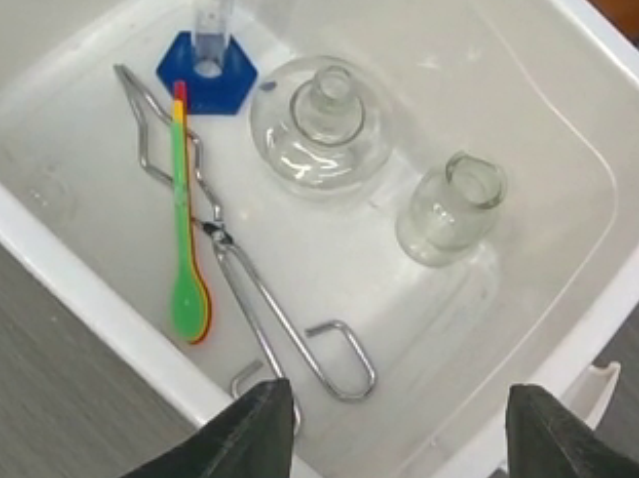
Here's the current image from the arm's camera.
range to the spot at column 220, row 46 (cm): 46.3
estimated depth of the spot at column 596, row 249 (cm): 34.9
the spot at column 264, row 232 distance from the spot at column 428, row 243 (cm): 9.4
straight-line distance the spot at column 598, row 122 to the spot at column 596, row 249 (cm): 5.8
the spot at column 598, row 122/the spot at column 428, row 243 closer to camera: spot at column 598, row 122
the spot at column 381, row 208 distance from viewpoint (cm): 48.5
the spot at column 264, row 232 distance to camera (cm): 47.1
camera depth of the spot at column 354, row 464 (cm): 43.4
